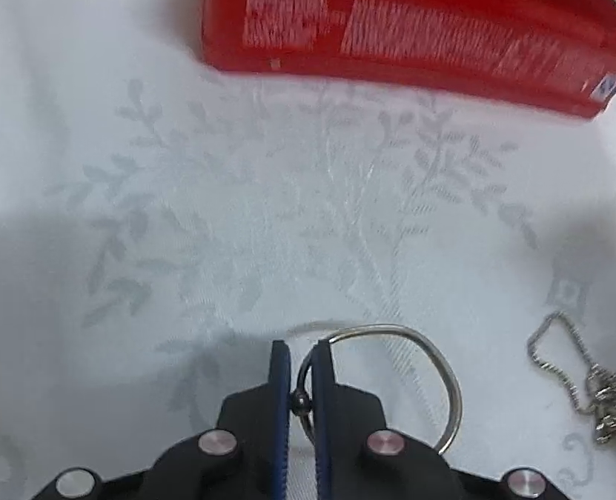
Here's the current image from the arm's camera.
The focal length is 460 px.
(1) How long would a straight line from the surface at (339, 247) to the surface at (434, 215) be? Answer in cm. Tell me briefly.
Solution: ~4.5 cm
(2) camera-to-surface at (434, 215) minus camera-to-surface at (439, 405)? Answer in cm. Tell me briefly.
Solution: Estimated 3.5 cm.
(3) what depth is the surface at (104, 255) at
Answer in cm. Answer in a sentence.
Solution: It's about 14.8 cm away.
